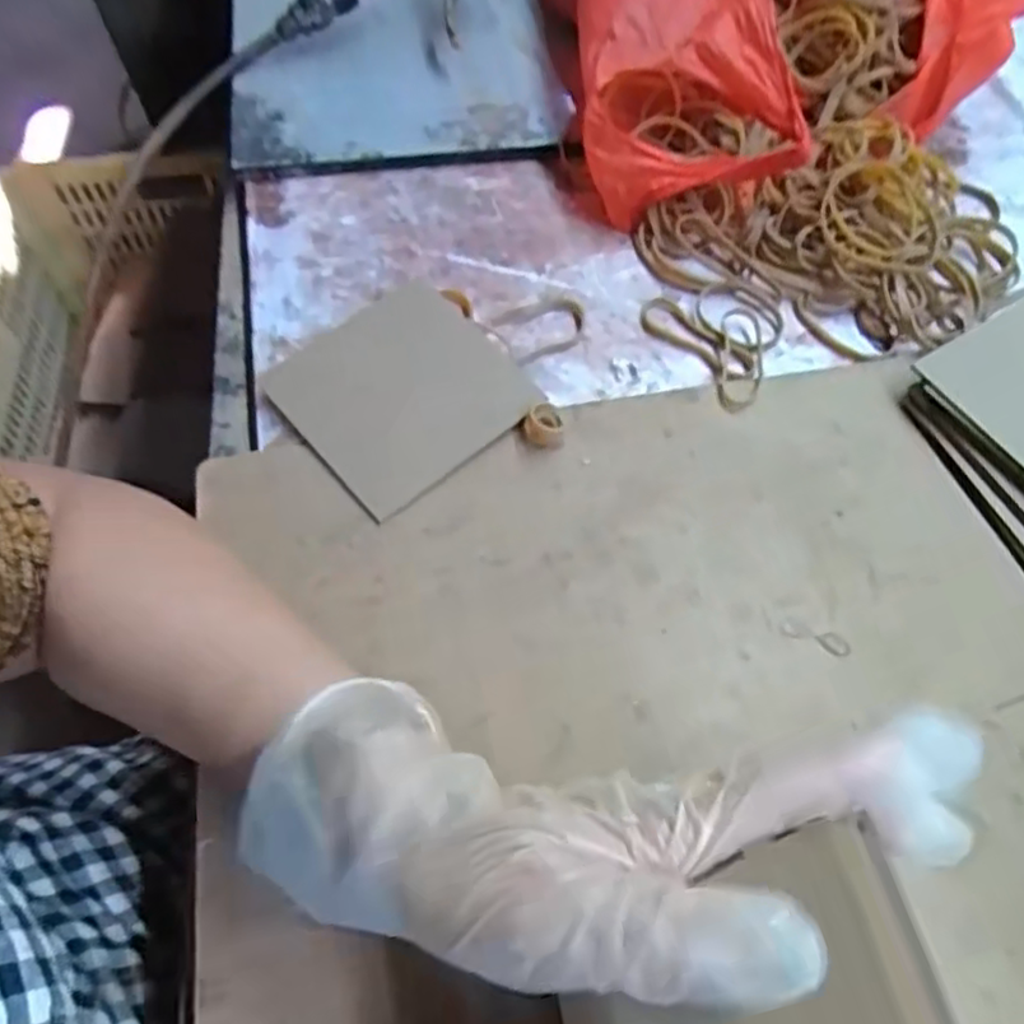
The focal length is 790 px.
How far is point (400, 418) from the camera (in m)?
0.397
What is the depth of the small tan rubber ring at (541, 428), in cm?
39.7
